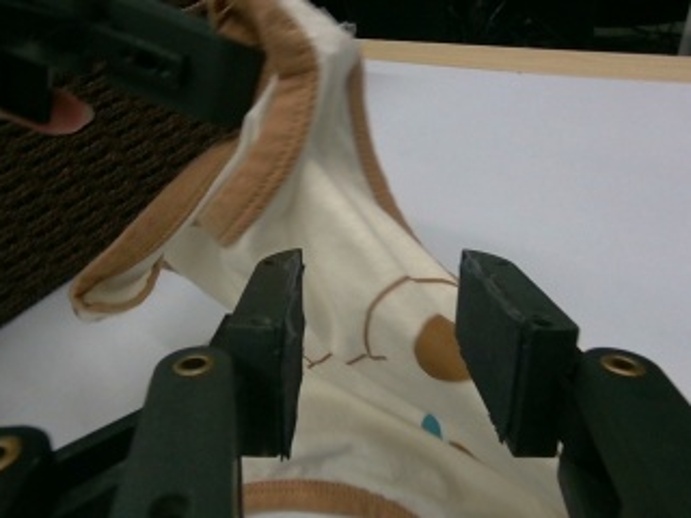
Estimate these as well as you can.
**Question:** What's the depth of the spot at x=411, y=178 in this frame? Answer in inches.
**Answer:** 12.8 inches

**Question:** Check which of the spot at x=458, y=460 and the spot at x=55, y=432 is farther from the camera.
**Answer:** the spot at x=55, y=432

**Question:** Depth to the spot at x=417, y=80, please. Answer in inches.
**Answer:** 17.2 inches

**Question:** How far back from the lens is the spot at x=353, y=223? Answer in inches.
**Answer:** 6.5 inches

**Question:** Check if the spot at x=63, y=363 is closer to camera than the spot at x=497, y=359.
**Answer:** no

